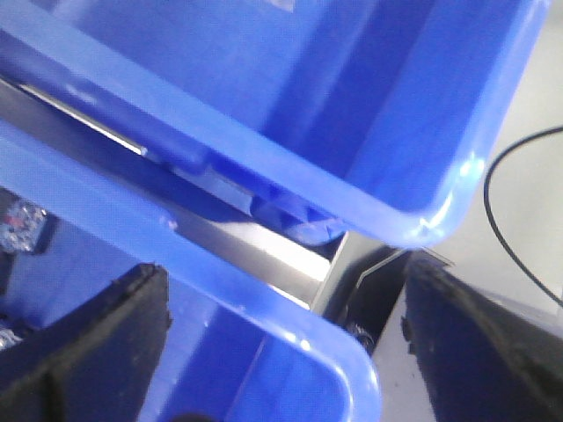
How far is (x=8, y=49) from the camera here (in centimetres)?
17.8

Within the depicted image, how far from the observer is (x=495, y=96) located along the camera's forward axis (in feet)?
0.68

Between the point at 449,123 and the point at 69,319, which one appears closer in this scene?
the point at 69,319

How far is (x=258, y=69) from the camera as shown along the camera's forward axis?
1.159 ft

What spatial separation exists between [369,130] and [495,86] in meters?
0.17

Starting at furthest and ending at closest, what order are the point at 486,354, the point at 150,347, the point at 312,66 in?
the point at 312,66, the point at 150,347, the point at 486,354

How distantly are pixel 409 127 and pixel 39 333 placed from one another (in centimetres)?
25.0

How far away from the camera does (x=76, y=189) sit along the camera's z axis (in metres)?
0.16

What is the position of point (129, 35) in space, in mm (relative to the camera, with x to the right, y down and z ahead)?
(-114, -118, 327)

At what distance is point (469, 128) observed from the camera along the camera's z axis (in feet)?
0.67

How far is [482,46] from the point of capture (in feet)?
0.78

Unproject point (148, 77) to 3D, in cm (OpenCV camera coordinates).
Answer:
(-5.4, -4.6, 17.5)

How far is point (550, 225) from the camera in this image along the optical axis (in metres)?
1.22

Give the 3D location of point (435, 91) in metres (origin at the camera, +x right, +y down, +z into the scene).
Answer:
(0.096, -0.064, 0.275)

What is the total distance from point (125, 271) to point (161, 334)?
211 millimetres

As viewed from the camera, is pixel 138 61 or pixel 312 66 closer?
pixel 138 61

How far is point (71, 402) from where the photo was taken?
71 mm

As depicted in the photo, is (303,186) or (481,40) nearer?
(303,186)

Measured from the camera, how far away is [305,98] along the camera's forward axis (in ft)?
1.19

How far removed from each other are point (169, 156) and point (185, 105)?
3.2cm

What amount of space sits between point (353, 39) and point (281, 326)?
0.944 ft

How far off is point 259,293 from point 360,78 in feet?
0.85

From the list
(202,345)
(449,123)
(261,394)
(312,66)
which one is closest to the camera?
(449,123)
